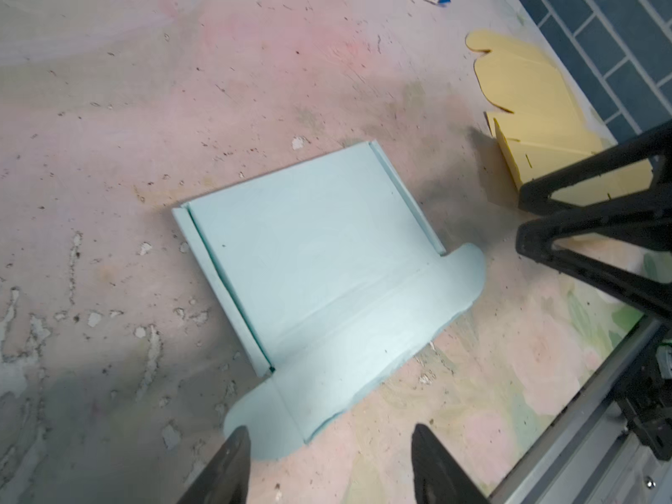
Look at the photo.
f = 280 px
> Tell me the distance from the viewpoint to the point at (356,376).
0.159 meters
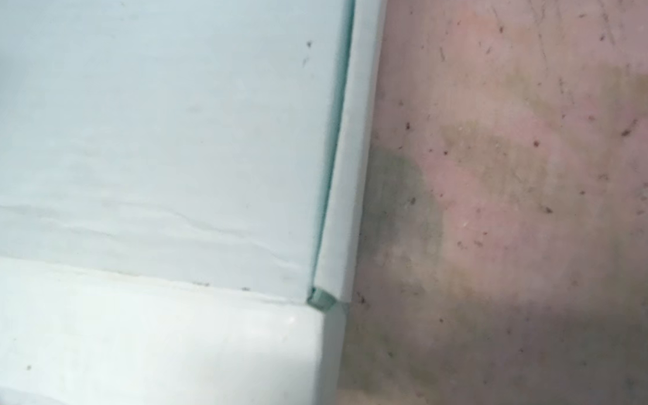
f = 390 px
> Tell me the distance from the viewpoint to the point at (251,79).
0.103 meters
